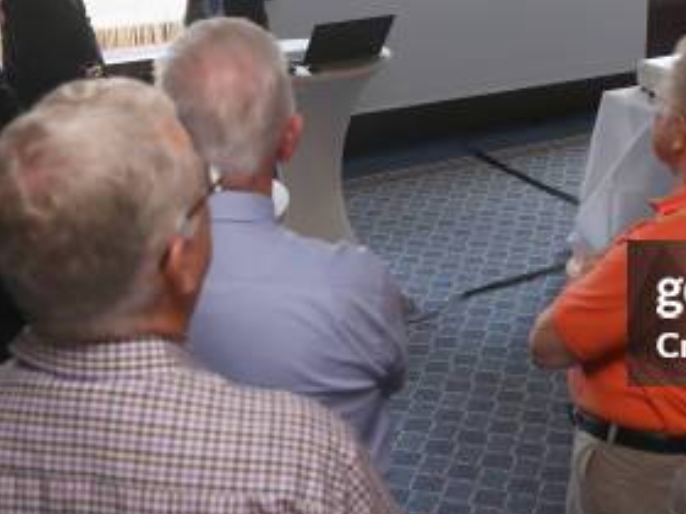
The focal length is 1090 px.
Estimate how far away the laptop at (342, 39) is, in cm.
394.9
